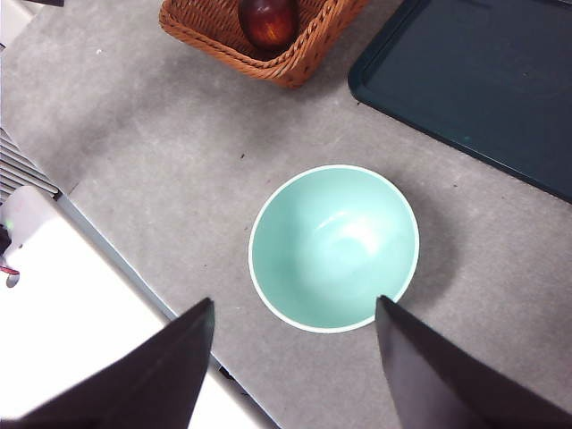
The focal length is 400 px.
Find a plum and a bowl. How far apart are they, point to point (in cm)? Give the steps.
Plum: at (266, 20), depth ≈ 37.8 cm
Bowl: at (332, 248), depth ≈ 33.5 cm
Gap across the image ≈ 21.7 cm
Depth gap = 37.8 − 33.5 = 4.3 cm
Total distance = √(gap across the image² + depth gap²) = √(21.7² + 4.3²) = 22.1 cm
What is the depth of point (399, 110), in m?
0.352
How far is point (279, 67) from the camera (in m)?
0.342
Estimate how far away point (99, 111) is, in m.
0.497
